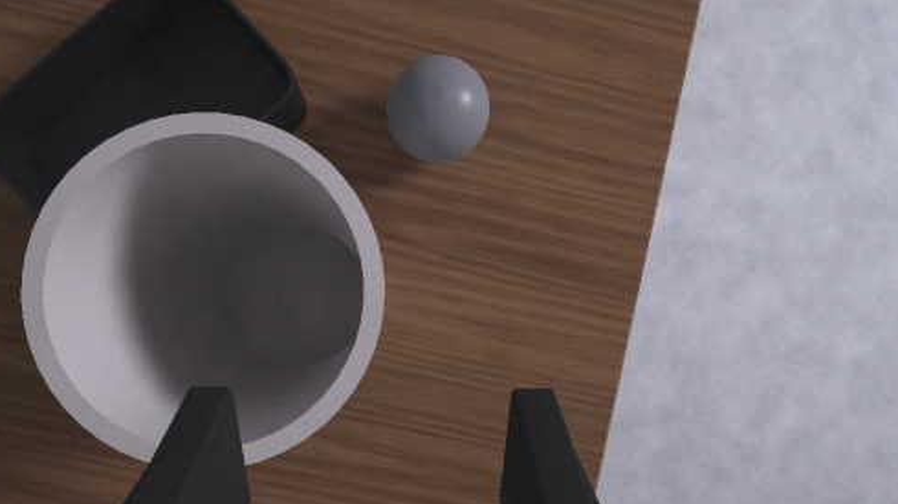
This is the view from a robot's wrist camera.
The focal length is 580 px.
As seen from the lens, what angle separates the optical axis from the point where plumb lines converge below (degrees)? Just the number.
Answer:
7
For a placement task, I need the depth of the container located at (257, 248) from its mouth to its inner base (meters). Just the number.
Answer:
0.13
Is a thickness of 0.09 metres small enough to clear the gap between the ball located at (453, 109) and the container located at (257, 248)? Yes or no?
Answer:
No.
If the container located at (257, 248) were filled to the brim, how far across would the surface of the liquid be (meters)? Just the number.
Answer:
0.07
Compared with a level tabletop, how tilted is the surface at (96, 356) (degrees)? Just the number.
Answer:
89
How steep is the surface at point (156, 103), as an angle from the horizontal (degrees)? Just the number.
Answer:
0
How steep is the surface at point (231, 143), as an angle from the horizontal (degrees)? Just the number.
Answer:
88
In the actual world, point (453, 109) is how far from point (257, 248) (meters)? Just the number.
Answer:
0.10
